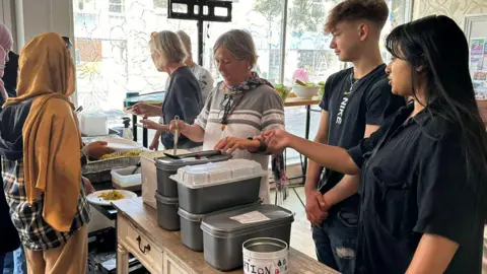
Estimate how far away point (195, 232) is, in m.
1.20
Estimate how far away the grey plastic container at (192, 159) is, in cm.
131.1
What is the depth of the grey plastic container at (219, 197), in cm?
119.6
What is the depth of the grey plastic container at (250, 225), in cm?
110.4
